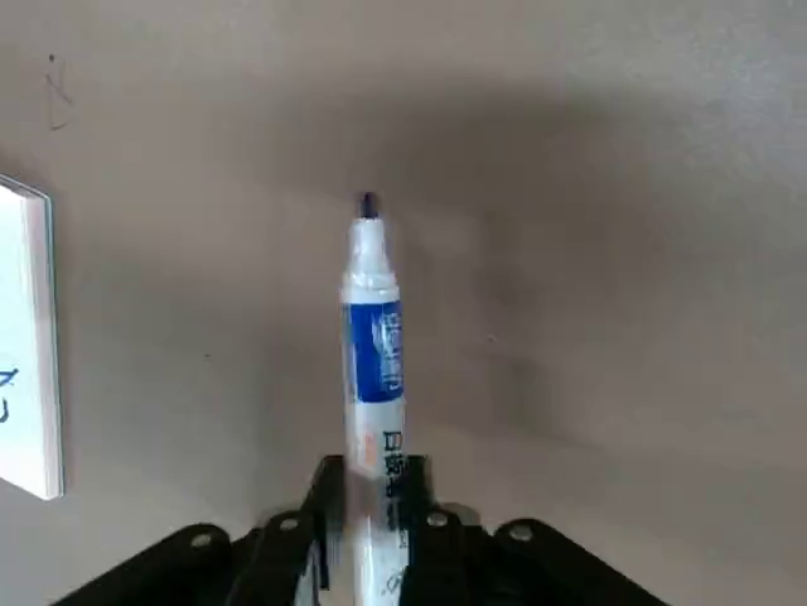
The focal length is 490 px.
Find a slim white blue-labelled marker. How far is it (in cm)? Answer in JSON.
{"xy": [371, 296], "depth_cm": 12.5}
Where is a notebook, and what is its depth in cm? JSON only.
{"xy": [29, 375], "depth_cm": 27.4}
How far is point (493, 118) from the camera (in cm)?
15.2
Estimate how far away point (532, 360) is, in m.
0.174
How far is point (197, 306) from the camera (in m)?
0.224
